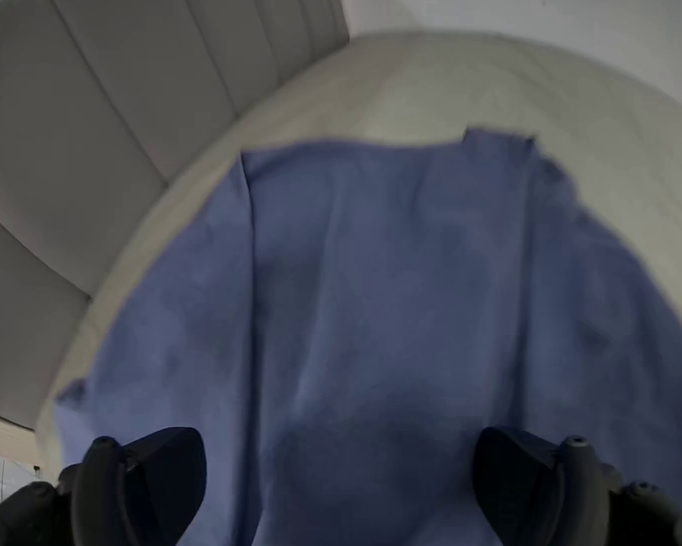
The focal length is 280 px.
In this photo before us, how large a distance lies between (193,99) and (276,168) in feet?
0.672

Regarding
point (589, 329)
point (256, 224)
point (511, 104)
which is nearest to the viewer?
point (589, 329)

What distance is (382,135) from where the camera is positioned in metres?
0.220

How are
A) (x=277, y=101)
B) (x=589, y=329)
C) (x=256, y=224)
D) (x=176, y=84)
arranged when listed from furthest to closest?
(x=277, y=101)
(x=176, y=84)
(x=256, y=224)
(x=589, y=329)

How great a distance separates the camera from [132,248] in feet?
0.769

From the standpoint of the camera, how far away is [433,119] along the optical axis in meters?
0.223

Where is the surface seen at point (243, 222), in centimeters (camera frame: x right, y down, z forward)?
(-6.5, -3.5, 18.1)

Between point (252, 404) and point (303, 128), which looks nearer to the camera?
point (252, 404)

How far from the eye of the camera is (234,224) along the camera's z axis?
182 millimetres

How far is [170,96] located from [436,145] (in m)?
0.296

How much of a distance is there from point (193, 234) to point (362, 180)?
12.5 cm

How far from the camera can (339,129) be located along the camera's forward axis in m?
0.243

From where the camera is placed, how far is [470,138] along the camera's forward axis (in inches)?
7.62

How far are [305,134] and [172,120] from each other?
0.556ft

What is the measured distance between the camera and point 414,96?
0.849 ft

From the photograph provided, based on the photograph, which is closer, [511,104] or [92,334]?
[92,334]

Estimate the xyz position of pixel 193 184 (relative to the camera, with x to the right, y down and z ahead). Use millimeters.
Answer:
(-148, -93, 256)

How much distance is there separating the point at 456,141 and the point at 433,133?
0.023m

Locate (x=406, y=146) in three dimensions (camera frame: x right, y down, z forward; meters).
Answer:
(0.049, -0.097, 0.200)

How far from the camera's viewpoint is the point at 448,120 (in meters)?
0.218

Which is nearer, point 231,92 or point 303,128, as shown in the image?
point 303,128

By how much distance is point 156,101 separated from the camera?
238 mm

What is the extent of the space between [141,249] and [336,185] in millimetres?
193
